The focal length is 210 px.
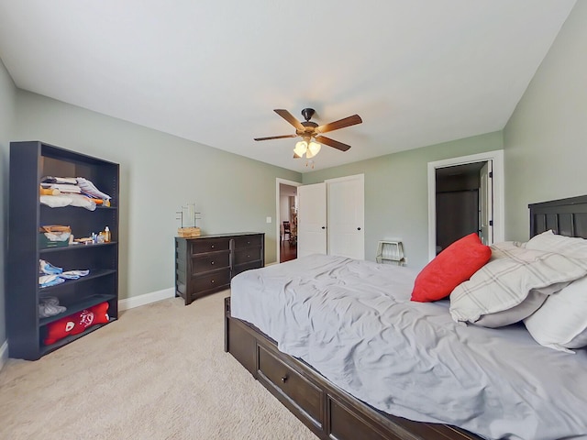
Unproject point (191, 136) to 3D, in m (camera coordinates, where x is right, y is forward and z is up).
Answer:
(-1.52, 3.13, 1.24)

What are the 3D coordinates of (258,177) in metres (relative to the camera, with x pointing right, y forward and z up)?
(-0.73, 4.36, 0.88)

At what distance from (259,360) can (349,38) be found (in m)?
2.32

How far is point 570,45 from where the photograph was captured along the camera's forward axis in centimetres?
127

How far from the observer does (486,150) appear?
119 inches

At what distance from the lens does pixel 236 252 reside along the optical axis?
342 cm

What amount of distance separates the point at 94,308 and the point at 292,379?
232 cm

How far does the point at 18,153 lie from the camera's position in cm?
172

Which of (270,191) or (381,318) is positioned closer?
(381,318)

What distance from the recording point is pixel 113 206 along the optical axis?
237 centimetres

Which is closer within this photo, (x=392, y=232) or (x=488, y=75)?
(x=488, y=75)

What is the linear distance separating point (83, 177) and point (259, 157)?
8.28 ft

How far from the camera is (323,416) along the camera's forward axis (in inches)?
43.6

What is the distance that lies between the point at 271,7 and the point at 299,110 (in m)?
1.12

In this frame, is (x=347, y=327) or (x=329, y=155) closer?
(x=347, y=327)

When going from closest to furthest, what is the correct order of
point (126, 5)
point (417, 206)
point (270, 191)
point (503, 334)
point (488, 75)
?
point (503, 334) → point (126, 5) → point (488, 75) → point (417, 206) → point (270, 191)

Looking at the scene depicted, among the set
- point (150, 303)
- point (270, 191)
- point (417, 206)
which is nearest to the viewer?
point (150, 303)

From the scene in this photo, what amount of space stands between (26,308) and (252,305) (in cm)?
190

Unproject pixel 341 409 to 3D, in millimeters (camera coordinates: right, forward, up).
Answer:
(236, 1036, -928)

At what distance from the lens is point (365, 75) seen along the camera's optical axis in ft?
5.90

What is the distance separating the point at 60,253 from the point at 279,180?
356 centimetres

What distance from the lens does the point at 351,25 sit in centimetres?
134

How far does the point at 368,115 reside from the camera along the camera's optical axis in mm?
2484
